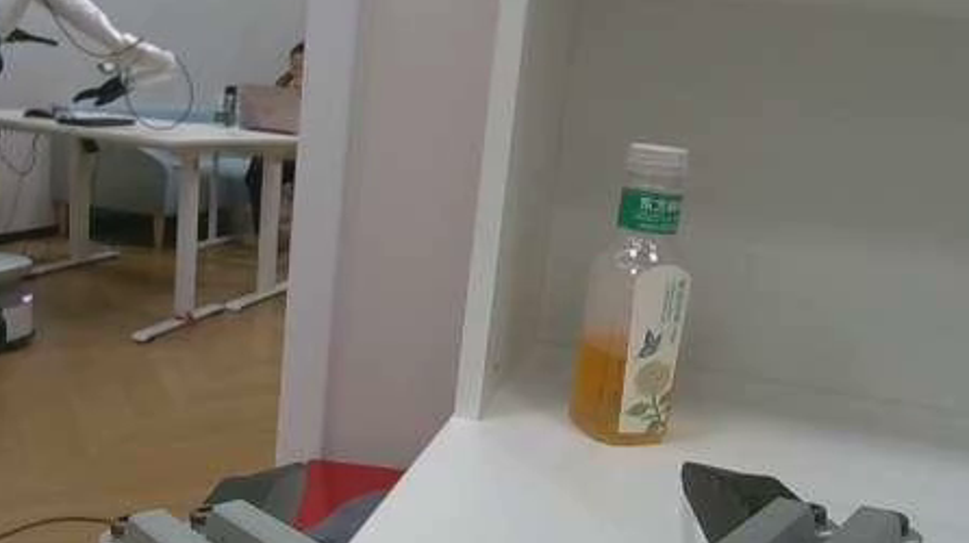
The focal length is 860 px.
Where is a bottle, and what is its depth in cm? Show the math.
Location: (639, 285)
Opposite edges: (614, 444), (661, 146)
Apparent span = √((661 - 614)² + (444 - 146)²) = 302 px
True span ≈ 20.2 cm
Distance from the camera = focal length × true span / apparent span = 860 × 20.2 / 302 = 57.5 cm
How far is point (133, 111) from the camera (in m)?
3.446
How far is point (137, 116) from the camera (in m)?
3.465
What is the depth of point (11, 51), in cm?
404.9
